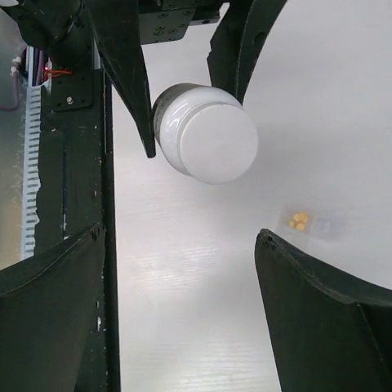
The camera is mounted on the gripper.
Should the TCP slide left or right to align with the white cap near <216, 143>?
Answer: right
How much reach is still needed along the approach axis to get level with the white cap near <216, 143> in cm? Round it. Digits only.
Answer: 3
